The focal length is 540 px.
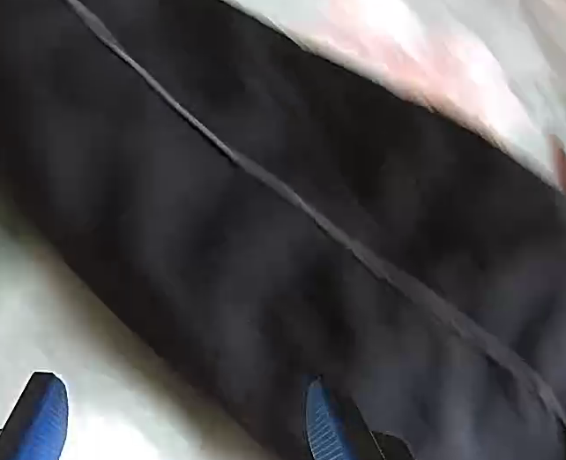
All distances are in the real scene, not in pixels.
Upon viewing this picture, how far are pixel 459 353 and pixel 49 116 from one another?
20.1 cm

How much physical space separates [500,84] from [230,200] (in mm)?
272

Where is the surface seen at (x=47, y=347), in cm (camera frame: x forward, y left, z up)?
(19.6, 9.2, -4.7)

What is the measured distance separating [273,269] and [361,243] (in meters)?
0.04

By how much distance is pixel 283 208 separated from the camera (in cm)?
22.9

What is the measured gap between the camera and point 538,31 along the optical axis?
45.6 centimetres

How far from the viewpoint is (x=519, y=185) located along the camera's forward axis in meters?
0.28

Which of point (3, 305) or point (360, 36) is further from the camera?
point (360, 36)

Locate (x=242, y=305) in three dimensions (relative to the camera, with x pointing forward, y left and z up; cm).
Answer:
(20.7, 1.5, -2.9)

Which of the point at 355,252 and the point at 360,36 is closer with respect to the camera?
the point at 355,252

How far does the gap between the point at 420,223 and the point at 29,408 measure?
198 mm

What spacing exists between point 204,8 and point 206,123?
0.240ft

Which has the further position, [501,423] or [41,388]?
[501,423]

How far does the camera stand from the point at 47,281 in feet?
0.67

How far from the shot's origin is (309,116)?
0.26m

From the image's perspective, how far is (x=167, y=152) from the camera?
0.714 feet

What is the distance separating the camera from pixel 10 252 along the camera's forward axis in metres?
0.20

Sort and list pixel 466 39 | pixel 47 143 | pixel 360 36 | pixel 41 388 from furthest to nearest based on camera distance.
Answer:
pixel 466 39 > pixel 360 36 > pixel 47 143 > pixel 41 388

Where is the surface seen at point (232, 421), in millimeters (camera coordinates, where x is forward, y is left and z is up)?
(214, 19, -79)

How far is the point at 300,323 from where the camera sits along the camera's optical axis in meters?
0.21

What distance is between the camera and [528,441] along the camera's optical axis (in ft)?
0.78

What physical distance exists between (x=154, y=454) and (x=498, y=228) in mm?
192

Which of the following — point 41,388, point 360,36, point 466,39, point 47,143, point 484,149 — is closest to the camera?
point 41,388
